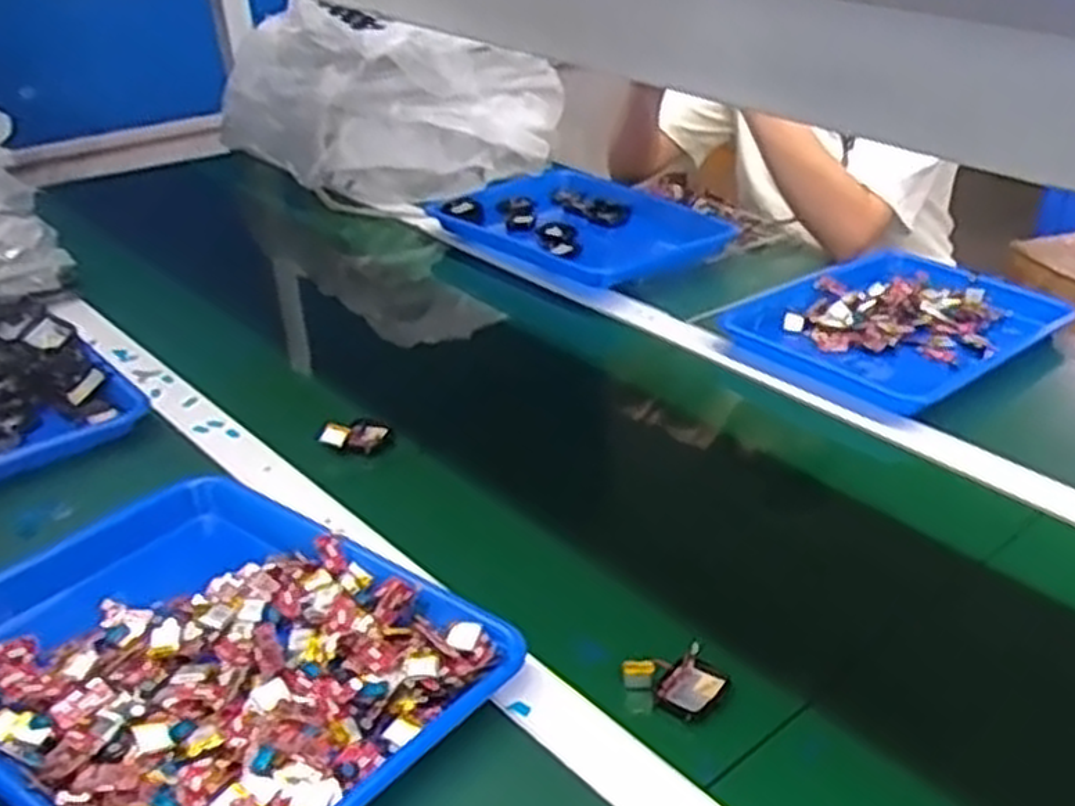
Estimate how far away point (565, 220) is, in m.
1.22
